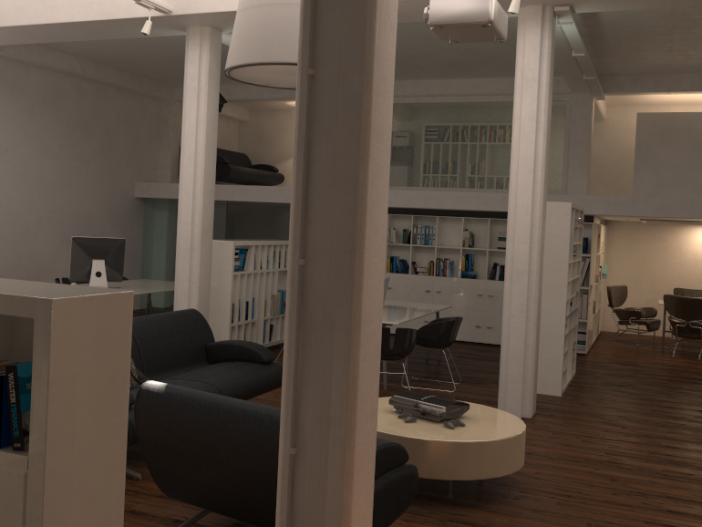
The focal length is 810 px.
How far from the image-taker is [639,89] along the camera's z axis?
15.4m

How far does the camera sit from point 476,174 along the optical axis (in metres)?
16.7

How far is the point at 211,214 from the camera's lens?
11.8 metres

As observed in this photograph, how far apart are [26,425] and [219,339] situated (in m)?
9.21

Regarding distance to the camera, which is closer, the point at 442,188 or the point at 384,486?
the point at 384,486

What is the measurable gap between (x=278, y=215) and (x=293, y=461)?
18.6m

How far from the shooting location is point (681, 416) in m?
10.7

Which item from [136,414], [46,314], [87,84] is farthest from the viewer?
[87,84]

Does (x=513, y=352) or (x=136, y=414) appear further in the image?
(x=513, y=352)

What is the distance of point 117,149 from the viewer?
1771 cm

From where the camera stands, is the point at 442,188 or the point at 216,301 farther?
the point at 442,188

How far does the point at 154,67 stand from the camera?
16.5 meters

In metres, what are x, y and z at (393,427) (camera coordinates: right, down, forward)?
(0.35, 1.38, 6.89)

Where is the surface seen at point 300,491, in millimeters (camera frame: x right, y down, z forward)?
(-256, 1146, 4097)

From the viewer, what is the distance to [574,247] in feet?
40.1

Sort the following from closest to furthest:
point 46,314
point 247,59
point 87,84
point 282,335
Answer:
point 46,314 < point 247,59 < point 282,335 < point 87,84

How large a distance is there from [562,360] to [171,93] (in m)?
11.7

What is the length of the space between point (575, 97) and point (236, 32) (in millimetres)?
10077

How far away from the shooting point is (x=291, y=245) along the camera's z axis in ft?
13.4

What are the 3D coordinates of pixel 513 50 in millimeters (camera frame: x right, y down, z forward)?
(2759, -3617, 13768)

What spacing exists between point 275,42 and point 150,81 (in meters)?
11.9

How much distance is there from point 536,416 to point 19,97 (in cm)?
1093

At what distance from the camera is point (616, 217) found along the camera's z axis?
16.0 metres
